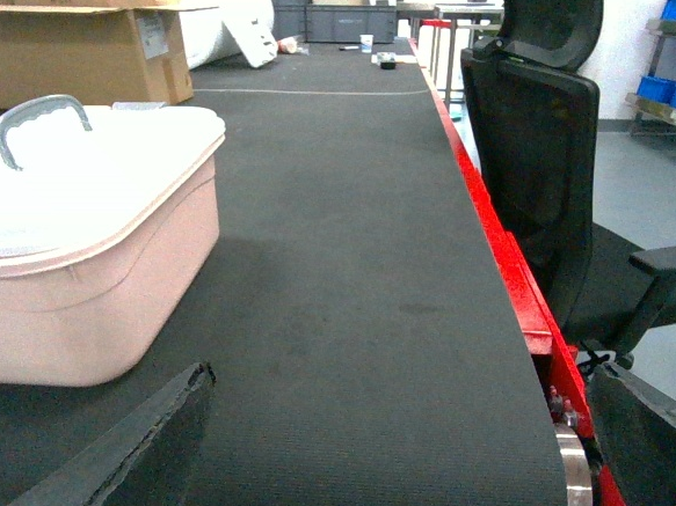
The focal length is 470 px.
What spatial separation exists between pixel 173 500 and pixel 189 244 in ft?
1.40

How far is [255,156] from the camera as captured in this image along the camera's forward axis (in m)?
0.93

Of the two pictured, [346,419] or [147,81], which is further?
[147,81]

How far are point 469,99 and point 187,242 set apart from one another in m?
0.90

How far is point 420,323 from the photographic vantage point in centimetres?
45.8

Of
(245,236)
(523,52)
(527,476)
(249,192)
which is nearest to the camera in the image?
(527,476)

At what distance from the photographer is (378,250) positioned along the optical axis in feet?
1.95

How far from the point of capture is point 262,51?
192.2cm

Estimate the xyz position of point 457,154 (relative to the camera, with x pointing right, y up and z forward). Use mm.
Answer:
(241, 198, 936)

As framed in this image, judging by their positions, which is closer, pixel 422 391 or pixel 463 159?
pixel 422 391

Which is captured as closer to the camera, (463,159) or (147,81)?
(463,159)

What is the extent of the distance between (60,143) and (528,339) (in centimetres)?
48.0

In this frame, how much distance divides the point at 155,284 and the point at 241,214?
0.29 metres

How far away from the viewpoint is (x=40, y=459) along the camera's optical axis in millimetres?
342

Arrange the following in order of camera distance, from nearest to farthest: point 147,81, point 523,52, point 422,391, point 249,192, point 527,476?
1. point 527,476
2. point 422,391
3. point 249,192
4. point 523,52
5. point 147,81

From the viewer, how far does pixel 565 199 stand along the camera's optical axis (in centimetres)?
91.3

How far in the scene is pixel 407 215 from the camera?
685mm

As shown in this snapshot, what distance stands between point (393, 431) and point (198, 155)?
0.32m

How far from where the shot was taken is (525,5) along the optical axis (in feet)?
3.15

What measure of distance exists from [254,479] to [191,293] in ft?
0.77

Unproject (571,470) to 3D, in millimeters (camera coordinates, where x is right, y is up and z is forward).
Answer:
(175, -164, 335)

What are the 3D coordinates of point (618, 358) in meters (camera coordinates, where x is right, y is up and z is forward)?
(0.799, -0.301, 1.277)

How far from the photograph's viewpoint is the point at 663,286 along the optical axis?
967mm
